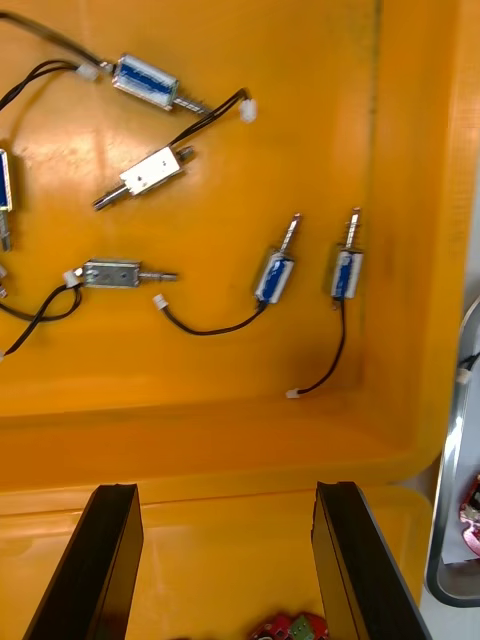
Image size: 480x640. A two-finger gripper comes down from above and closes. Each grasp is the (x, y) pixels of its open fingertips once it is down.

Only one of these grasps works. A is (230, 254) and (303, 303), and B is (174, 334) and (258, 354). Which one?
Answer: A

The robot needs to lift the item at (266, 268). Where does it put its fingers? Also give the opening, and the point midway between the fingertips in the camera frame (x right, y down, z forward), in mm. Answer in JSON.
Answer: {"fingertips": [[239, 265], [295, 294]], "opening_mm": 39, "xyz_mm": [23, -18, 236]}

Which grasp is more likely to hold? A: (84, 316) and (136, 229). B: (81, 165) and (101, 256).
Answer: A

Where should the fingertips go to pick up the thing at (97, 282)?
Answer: [[117, 238], [128, 303]]

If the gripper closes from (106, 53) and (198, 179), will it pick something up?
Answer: Yes

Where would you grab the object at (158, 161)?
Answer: [[135, 34], [177, 203]]

